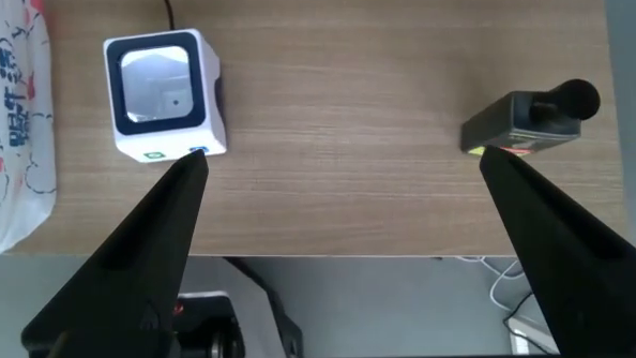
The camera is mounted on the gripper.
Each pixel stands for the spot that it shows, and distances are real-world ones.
what is distance between the spot at (305, 95) and the spot at (183, 237)
Round it.
roughly 32 cm
How far apart are the round knob at (578, 99) and the spot at (233, 129) in real space, point to point? Round it.
roughly 31 cm
From the camera's point of view, is the spot at (283, 97) more than 20 cm away?
yes
Estimate how far from the lens the round knob at (578, 99) is. Round it.
roughly 26 cm
the spot at (345, 46) or the spot at (187, 169) nearer to camera
the spot at (187, 169)
Find out if the spot at (183, 237) is farther than 6.8 cm from the camera
yes
